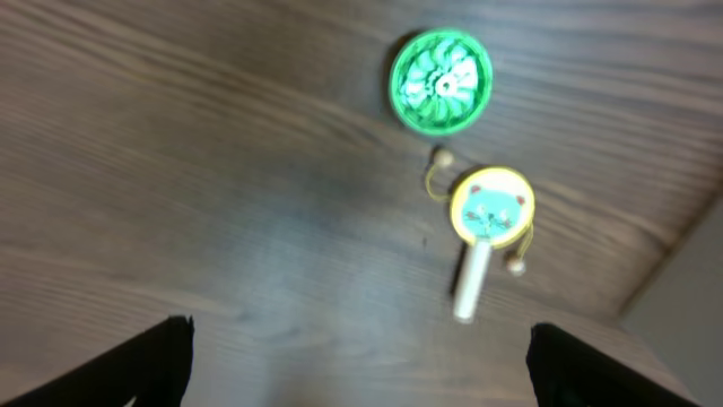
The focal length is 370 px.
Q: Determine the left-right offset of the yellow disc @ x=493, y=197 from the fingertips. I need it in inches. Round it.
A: Right 3 in
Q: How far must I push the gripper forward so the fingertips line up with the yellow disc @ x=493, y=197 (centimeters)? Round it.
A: 13 cm
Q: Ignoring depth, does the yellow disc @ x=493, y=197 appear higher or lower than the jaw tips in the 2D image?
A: Higher
